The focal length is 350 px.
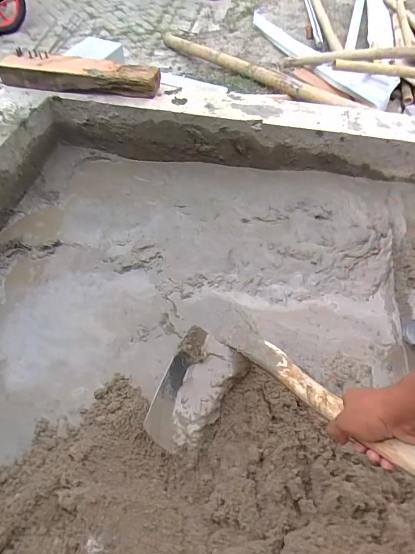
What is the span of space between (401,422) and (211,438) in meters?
0.366

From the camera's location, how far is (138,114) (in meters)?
1.043

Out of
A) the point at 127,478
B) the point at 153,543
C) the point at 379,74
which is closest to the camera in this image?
the point at 153,543

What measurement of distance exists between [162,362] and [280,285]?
0.347 m

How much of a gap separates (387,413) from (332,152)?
2.747ft

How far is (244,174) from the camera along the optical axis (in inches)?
43.47

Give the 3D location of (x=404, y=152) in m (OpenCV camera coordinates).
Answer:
(0.551, -0.349, 0.985)

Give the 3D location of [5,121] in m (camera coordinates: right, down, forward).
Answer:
(-0.572, -0.438, 0.972)

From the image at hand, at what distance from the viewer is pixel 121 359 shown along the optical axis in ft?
2.576

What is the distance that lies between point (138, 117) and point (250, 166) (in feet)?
1.227

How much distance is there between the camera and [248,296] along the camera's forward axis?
86.5cm

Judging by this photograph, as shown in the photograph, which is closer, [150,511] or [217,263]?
[150,511]

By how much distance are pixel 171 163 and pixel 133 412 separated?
79.2 centimetres

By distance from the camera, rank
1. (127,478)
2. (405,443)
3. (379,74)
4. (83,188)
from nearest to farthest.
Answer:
(405,443), (127,478), (83,188), (379,74)

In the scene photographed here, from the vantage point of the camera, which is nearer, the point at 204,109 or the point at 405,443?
the point at 405,443

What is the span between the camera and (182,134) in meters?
1.063

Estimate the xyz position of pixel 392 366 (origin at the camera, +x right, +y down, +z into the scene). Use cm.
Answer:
(39.4, 18.9, 75.8)

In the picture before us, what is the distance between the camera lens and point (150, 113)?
1.036 meters

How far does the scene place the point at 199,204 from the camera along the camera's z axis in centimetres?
102.8

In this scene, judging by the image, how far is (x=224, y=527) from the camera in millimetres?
580

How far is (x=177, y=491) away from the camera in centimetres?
63.5

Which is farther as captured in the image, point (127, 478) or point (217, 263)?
point (217, 263)

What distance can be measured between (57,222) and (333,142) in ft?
2.721
